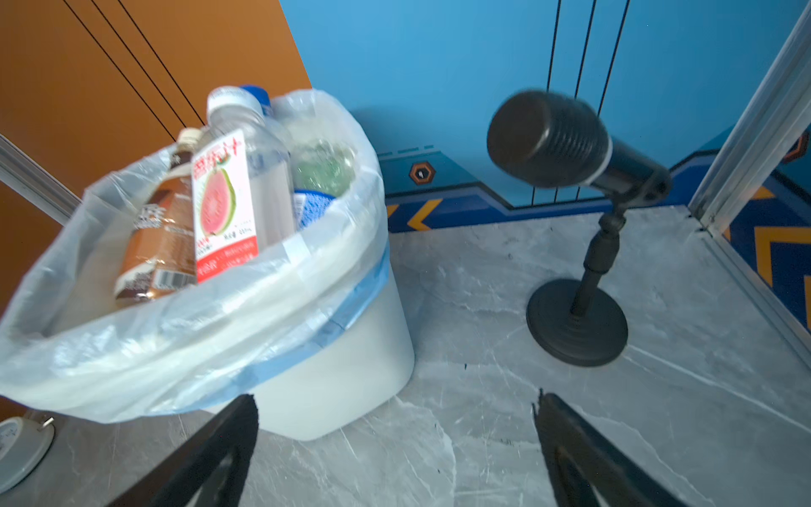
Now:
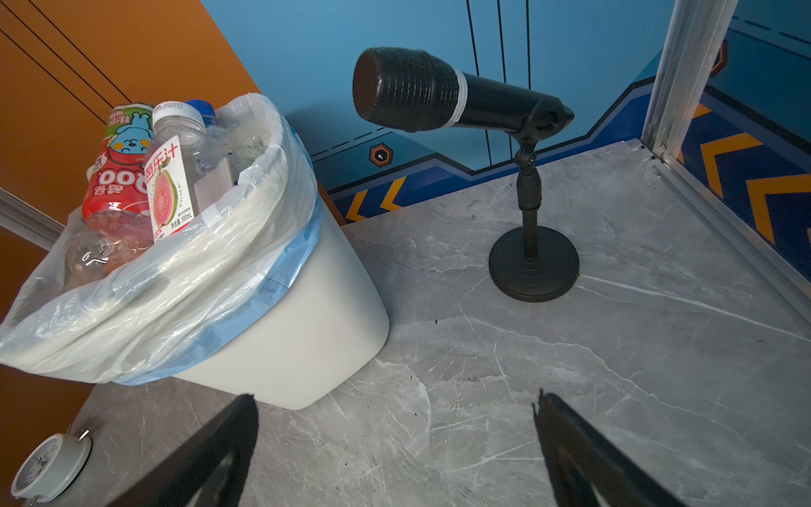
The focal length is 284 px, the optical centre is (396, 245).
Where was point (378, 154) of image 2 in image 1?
[419, 171]
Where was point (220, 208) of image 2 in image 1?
[309, 243]
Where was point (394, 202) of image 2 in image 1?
[424, 222]
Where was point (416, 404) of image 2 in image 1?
[440, 458]
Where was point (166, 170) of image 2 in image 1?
[224, 169]
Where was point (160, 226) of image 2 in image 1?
[207, 234]
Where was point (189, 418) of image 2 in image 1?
[174, 424]
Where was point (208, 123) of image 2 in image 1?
[265, 115]
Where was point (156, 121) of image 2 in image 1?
[215, 107]
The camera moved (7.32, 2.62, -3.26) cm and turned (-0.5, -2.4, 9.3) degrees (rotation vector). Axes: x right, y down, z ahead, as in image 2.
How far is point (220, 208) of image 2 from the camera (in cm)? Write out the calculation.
In image 1: (309, 243)
Lens distortion: small
Without the rotation = (309, 243) rotated by (0.5, 2.4, -9.3) degrees = (322, 254)
Parallax in x = 322 - 220 = 102 px
Pixels from centre = 322 - 396 = -74 px
Depth = (focal length * move right - pixels from centre * move ahead) / parallax = (284 * 7.32 - (-74) * (-3.26)) / 102 = (2078.88 - 241.24) / 102 = 1837.64 / 102 = 18.0 cm
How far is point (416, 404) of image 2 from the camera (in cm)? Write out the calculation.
In image 1: (440, 458)
Lens distortion: small, but non-square pixels can throw off triangulation
Depth ~ 35.1 cm
